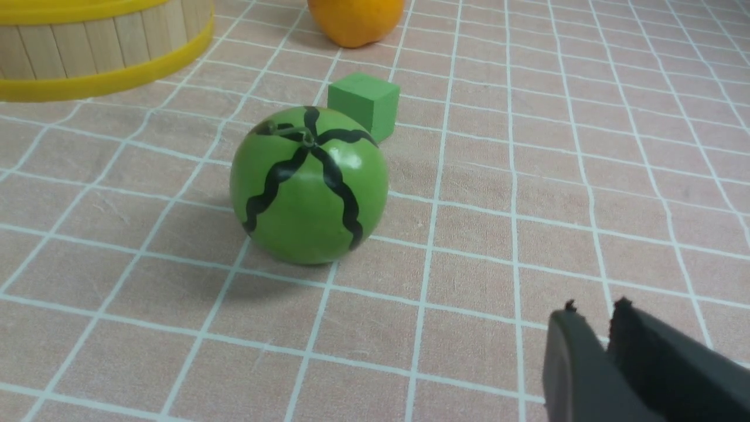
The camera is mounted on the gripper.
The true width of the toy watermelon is 72 millimetres.
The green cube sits 330 millimetres from the camera.
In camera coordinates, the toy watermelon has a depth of 225 millimetres.
